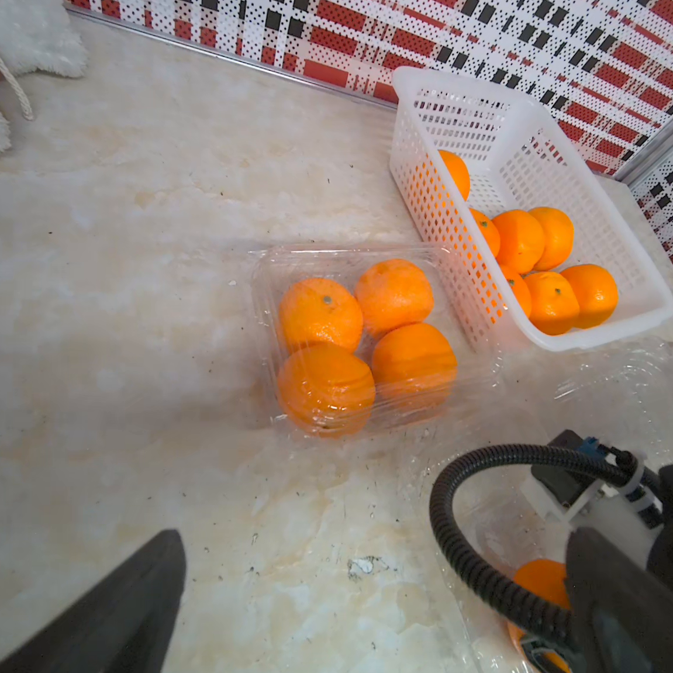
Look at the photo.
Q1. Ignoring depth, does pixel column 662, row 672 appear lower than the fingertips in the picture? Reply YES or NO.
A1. YES.

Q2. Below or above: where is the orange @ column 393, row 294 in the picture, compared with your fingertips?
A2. The orange @ column 393, row 294 appears above the fingertips in the picture.

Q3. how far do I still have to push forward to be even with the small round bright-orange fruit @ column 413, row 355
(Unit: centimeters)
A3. About 22.6 cm, forward only.

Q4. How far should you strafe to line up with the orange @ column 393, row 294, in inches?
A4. Looks like 0.7 in to the right.

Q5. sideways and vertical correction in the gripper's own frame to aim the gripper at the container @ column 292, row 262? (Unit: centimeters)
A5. The in-plane displacement from the gripper axis to the container @ column 292, row 262 amounts to 8.1 cm to the left and 3.6 cm down.

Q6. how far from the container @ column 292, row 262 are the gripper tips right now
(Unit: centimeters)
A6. I'd put it at 33.1 cm.

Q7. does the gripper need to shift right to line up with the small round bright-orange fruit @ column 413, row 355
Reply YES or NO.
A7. YES

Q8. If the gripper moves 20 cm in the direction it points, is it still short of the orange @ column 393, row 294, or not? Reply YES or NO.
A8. YES

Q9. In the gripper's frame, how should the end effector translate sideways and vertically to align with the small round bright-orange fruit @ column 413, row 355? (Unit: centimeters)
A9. Shift 3.3 cm to the right and 8.2 cm down.

